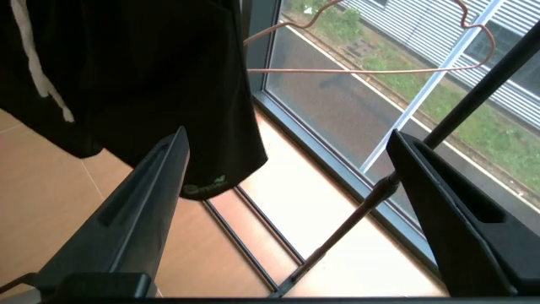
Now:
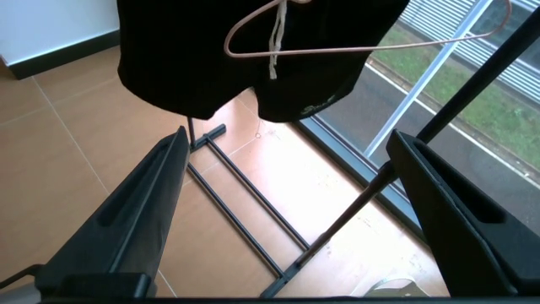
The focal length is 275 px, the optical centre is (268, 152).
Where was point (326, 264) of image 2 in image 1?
[321, 280]
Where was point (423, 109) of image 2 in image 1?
[418, 126]
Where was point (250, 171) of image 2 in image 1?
[247, 184]
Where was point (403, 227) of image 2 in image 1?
[399, 243]
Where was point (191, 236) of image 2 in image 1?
[187, 247]
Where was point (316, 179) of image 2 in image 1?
[313, 193]
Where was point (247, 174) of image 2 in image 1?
[244, 187]
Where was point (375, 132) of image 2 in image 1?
[372, 147]
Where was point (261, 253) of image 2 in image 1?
[257, 267]
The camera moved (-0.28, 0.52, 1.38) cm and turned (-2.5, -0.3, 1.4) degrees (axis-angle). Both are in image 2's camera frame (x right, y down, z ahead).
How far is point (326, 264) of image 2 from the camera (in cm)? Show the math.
Match in image 1: (321, 280)
Lens distortion: small
With the camera's turn undone = (321, 280) rotated by (2.5, 0.3, -1.4) degrees = (324, 264)
Shift in x = 324 - 326 = -2 px, too small to triangulate
Estimated depth ≈ 112.7 cm
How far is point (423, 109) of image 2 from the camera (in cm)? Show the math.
Match in image 1: (418, 126)
Lens distortion: small
With the camera's turn undone = (418, 126) rotated by (2.5, 0.3, -1.4) degrees = (420, 110)
Shift in x = 420 - 423 = -3 px, too small to triangulate
Estimated depth ≈ 104.8 cm
